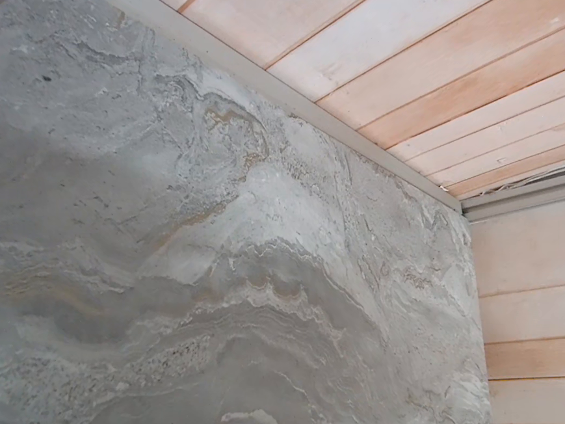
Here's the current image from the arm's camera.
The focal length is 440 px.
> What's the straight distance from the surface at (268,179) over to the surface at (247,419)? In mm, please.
138 mm.
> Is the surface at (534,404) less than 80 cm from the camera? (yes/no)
Yes.
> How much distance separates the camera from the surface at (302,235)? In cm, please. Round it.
30 cm.
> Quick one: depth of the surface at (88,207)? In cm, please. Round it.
19 cm.
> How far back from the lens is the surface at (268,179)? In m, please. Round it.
0.29 m.
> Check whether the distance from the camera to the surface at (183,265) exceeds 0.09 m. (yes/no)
Yes.
